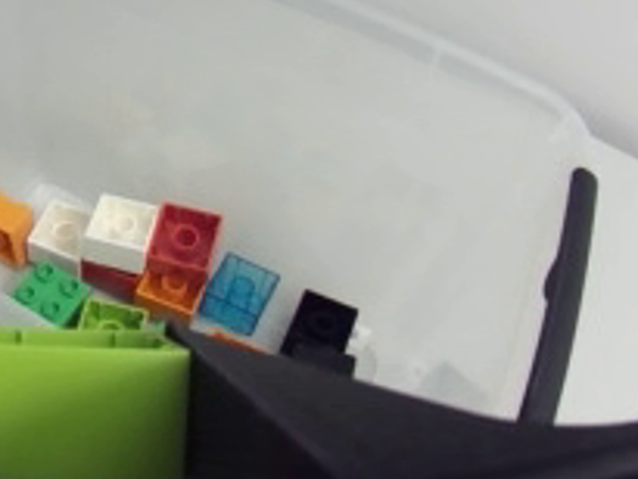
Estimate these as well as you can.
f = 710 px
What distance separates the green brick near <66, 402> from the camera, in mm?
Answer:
87
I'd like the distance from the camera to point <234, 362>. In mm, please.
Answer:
83
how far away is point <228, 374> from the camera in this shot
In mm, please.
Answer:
77
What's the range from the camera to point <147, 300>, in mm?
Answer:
350
